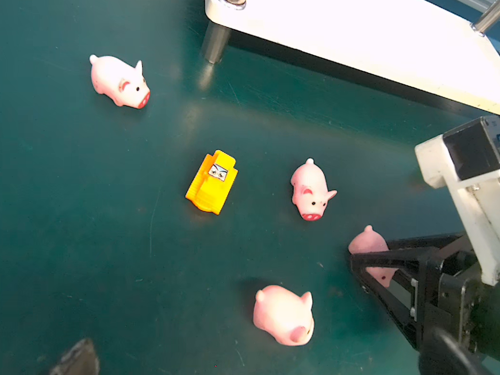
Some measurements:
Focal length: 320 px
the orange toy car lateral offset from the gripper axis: left 3.0 cm
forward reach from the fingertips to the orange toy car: 14.8 cm
